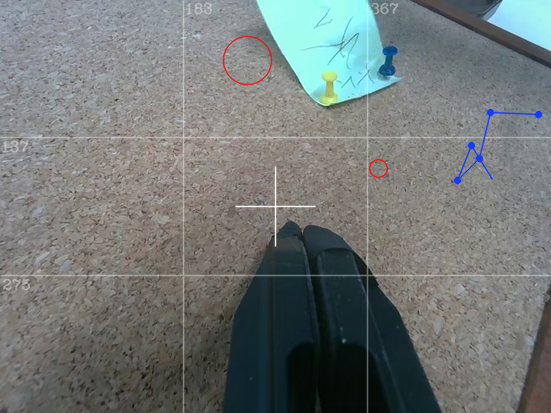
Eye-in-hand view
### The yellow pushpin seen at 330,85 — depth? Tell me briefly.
Approximately 5.7 inches.

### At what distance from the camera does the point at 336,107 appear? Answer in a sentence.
It's roughly 5.9 inches from the lens.

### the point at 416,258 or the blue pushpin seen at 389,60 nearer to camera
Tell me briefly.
The point at 416,258, I think.

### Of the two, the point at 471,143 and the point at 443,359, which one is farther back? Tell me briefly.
Looks like the point at 471,143.

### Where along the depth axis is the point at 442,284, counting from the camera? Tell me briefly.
Around 4.2 inches.

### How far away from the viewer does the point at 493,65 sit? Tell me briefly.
Approximately 7.9 inches.

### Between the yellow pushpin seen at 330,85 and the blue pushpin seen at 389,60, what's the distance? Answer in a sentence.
It's about 1.6 inches.

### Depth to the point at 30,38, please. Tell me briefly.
Roughly 5.6 inches.

